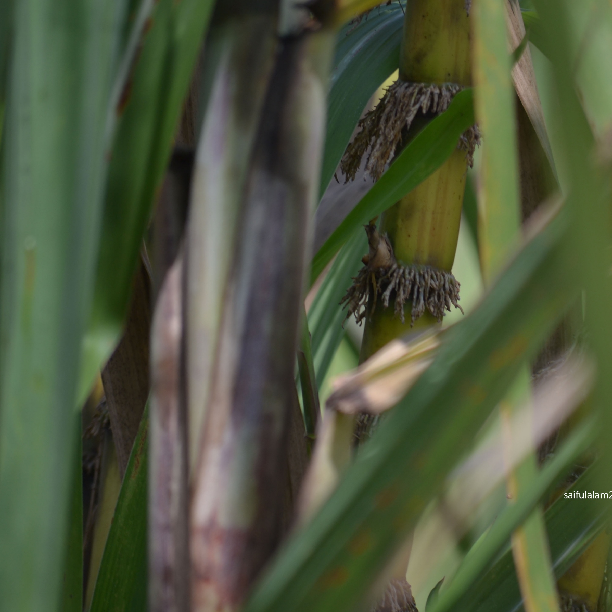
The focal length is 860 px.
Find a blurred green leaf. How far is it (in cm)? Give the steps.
Position in the image: (402, 173)
Endpoints: (310, 277), (473, 99)
Span in pixels = sqrt((473 - 310)**2 + (277 - 99)**2) = 241 px
Actual span ~ 9.5 cm
Distance = focal length * actual span / span in pixels = 860 * 9.5 / 241 = 33.9 cm
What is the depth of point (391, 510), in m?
0.174
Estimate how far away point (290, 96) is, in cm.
21.7
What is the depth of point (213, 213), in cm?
21.8
